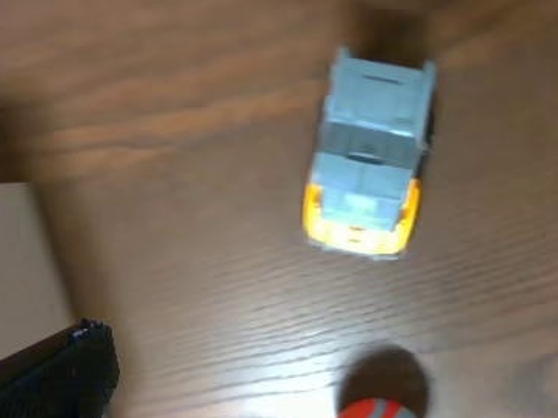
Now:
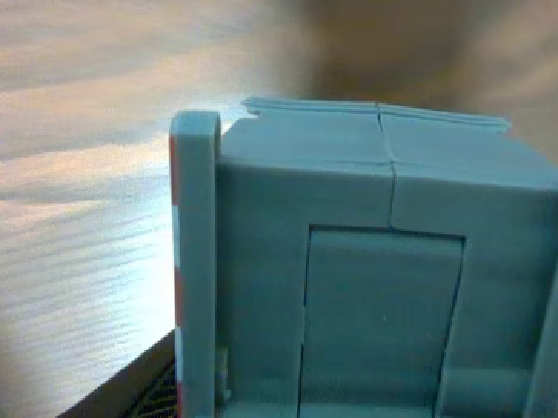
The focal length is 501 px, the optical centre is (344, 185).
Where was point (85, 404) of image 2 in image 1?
on the gripper
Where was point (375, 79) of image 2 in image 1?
hidden
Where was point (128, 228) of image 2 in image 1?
[187, 166]
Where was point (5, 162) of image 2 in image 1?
[120, 123]
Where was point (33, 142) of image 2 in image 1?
[138, 110]
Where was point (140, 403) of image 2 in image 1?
on the gripper
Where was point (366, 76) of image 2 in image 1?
hidden
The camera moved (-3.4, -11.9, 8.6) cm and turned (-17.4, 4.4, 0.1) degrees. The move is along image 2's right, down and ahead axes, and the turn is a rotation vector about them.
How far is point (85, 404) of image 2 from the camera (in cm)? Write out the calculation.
Same point in image 1: it moves with the camera, so can't triangulate
Depth ≈ 6.8 cm
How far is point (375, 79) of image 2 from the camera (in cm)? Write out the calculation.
Same point in image 1: hidden, so can't triangulate
Depth ≈ 17.6 cm
